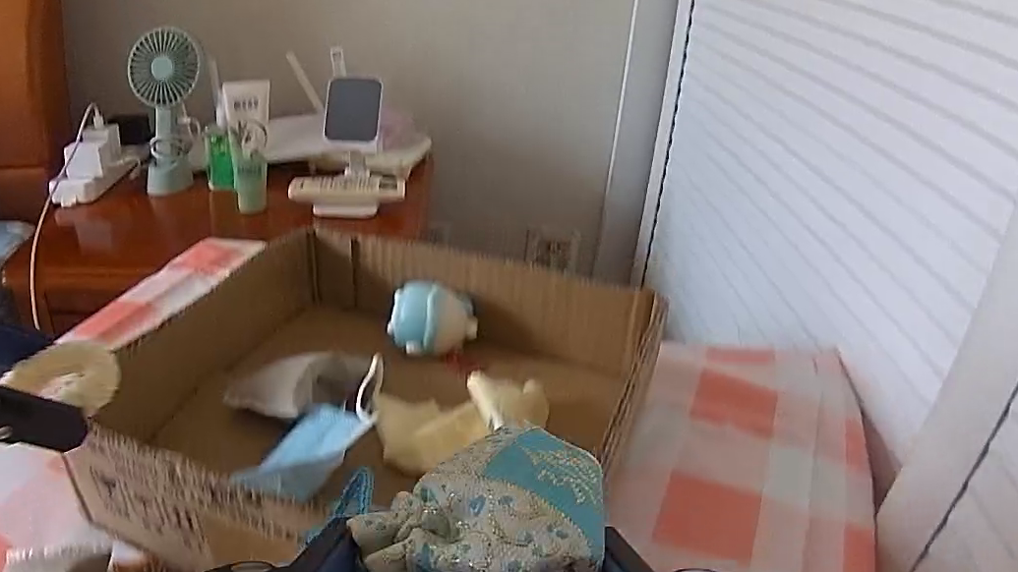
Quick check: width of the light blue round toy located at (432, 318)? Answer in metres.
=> 0.054
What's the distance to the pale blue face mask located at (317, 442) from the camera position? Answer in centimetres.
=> 35.0
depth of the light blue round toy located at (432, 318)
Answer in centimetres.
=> 45.0
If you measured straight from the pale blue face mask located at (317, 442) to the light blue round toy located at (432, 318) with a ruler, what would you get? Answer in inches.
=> 5.1
